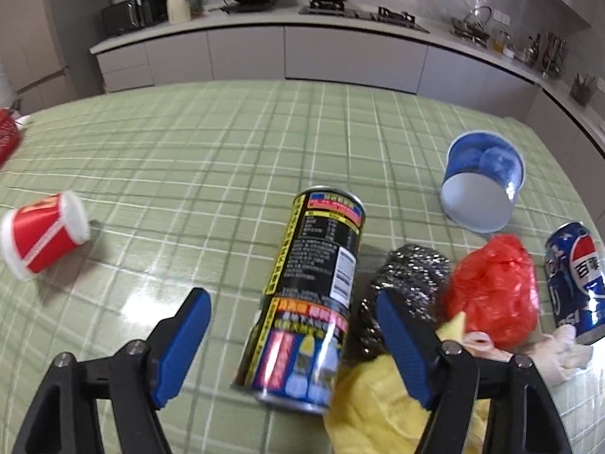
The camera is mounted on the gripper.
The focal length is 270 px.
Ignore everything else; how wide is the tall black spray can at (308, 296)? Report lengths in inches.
1.8 inches.
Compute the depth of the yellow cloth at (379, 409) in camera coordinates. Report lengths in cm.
10.6 centimeters.
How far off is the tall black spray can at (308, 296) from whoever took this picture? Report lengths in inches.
5.0 inches.
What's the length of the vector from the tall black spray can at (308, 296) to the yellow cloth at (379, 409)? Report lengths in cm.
7.0 centimeters.
